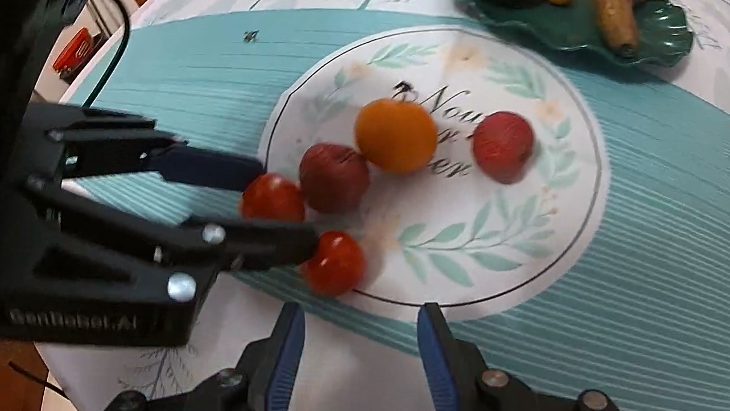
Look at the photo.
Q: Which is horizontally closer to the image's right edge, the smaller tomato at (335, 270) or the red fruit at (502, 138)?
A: the red fruit
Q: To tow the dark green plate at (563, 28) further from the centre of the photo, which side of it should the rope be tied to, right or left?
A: right
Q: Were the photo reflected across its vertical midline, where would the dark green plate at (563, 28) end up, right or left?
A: left
